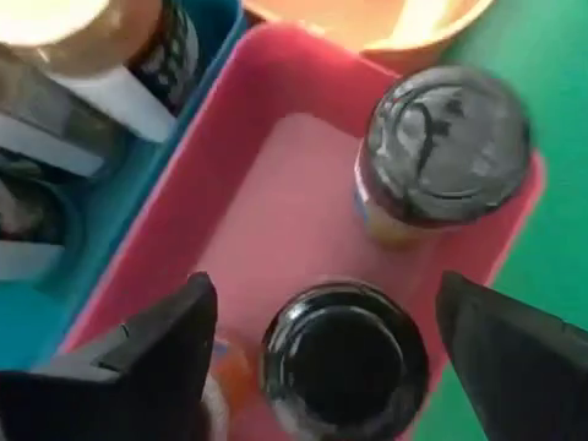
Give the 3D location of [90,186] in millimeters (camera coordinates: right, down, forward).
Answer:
(-115, -19, 221)

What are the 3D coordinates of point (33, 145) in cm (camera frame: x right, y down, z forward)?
(-10.9, -3.1, 16.3)

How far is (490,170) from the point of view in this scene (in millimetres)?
103

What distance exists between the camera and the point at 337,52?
15.3 cm

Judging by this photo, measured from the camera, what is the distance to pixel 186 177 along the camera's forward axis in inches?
6.68

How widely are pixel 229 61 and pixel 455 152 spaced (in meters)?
0.097

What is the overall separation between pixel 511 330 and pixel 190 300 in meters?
0.064

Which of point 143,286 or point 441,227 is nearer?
point 441,227

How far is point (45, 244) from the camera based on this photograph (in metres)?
0.191

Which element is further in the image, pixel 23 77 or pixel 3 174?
pixel 3 174

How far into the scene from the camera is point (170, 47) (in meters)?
0.148

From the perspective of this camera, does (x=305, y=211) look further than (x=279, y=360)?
Yes

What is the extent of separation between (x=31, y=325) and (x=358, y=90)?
191 millimetres

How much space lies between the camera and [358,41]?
0.218m

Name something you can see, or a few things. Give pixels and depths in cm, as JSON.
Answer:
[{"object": "pink tray", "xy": [275, 172], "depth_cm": 21.7}, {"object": "blue tray", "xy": [200, 74], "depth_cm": 17.8}, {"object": "dark-capped jar", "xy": [346, 360], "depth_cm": 9.8}]

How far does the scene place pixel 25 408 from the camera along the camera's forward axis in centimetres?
3.9

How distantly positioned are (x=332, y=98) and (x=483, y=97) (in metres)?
0.092

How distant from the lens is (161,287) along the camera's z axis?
0.197 meters
